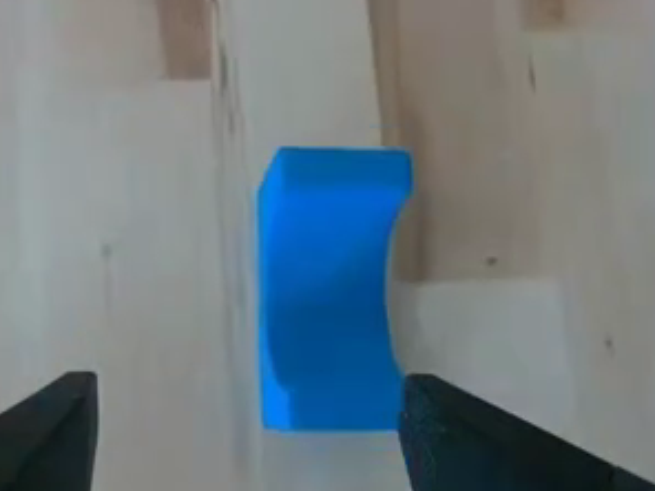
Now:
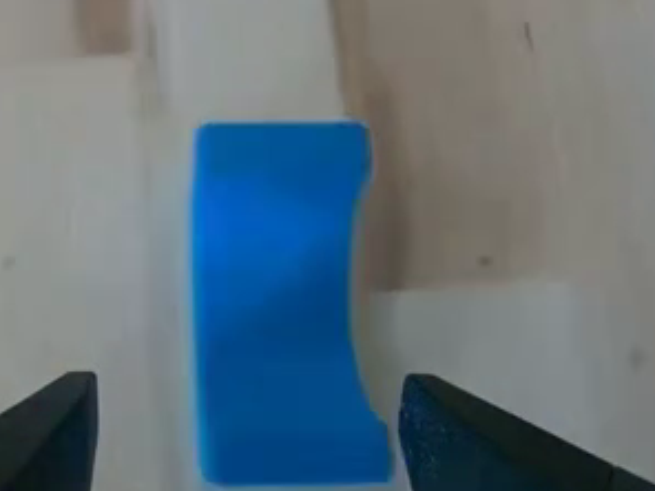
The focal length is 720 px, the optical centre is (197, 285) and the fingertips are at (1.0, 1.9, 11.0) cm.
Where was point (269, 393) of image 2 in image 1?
[326, 360]
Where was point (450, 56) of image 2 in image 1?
[469, 90]
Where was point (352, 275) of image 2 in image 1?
[388, 272]
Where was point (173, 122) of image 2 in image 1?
[243, 140]
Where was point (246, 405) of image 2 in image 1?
[308, 369]
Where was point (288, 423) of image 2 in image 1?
[341, 384]
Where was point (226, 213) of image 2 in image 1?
[294, 223]
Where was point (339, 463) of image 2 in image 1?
[378, 416]
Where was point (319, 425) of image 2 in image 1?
[365, 387]
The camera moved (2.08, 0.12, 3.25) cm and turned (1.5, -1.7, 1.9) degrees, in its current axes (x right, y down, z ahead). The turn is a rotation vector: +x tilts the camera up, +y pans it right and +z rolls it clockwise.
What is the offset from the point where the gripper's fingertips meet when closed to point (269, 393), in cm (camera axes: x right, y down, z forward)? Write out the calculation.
Match in image 1: (326, 360)
Lens distortion: small
Corrected for the turn = (326, 360) rotated by (-1.5, 1.7, -1.9) degrees = (351, 375)
Disparity in x = 351 - 269 = 82 px
Pixels from centre = 351 - 197 = 154 px
Depth = (focal length * move right - pixels from centre * move ahead) / disparity = (720 * 2.08 - 154 * 3.25) / 82 = (1497.6 - 500.5) / 82 = 997.1 / 82 = 12.2 cm
Right of the camera = (x - centre x) * depth / focal length = (269 - 197) * 12.2 / 720 = 1.2 cm
Down from the camera = (y - centre y) * depth / focal length = (393 - 285) * 12.2 / 720 = 1.8 cm
Offset = (right, down, depth) - fingertips = (1.2, 1.8, 12.2) - (1.0, 1.9, 11.0) = (0.2, -0.1, 1.2) cm
Between the fingers? maybe
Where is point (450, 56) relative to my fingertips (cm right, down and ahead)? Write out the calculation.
Match in image 1: (469, 90)
Lens distortion: small
Corrected for the turn = (469, 90) rotated by (-1.5, 1.7, -1.9) degrees = (485, 99)
Disparity in y = 99 - 56 = 43 px
Pixels from centre = 99 - 285 = -186 px
Depth = (focal length * move down - pixels from centre * move ahead) / disparity = (720 * 0.12 - (-186) * 3.25) / 43 = (86.4 - (-604.5)) / 43 = 690.9 / 43 = 16.1 cm
Right of the camera = (x - centre x) * depth / focal length = (450 - 197) * 16.1 / 720 = 5.7 cm
Down from the camera = (y - centre y) * depth / focal length = (56 - 285) * 16.1 / 720 = -5.1 cm
Offset = (right, down, depth) - fingertips = (5.7, -5.1, 16.1) - (1.0, 1.9, 11.0) = (4.7, -7.0, 5.1) cm
Between the fingers? no
